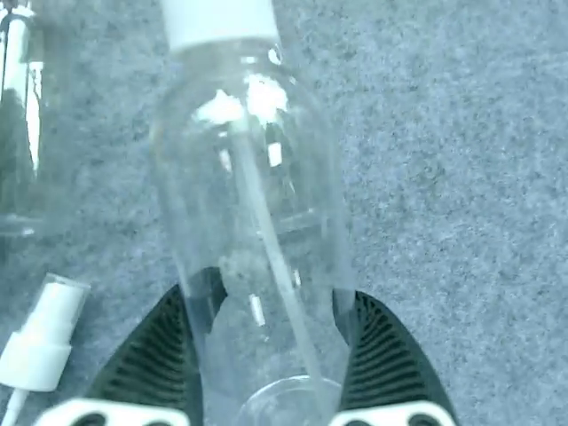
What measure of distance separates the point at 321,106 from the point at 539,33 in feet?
0.481

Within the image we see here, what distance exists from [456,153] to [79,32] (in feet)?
0.650

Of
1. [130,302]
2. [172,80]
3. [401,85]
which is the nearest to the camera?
[130,302]

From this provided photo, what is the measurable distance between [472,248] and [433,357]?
0.058 m

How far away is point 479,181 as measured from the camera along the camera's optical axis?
21.3 cm

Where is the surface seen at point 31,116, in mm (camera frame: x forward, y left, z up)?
(181, 118, 44)

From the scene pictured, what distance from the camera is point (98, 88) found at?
0.188m

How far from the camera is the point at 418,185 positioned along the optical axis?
20.7 centimetres

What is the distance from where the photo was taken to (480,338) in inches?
7.79

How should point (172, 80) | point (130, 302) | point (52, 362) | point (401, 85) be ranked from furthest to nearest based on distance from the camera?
point (401, 85)
point (172, 80)
point (130, 302)
point (52, 362)

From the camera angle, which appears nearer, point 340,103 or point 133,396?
point 133,396

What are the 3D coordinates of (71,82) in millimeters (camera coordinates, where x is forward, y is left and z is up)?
(187, 103, 61)

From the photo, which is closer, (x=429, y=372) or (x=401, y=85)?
(x=429, y=372)

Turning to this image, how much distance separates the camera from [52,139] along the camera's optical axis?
0.593 feet

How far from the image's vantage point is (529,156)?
0.727ft

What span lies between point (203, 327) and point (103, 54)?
144mm

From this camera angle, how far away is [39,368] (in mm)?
148

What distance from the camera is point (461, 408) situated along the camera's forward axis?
189mm

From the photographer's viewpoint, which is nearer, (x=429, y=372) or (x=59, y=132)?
(x=429, y=372)

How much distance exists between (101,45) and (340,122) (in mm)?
121

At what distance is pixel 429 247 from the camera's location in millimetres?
202

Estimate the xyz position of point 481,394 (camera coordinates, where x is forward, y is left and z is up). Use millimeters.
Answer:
(192, -90, -87)

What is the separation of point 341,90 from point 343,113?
0.042 feet
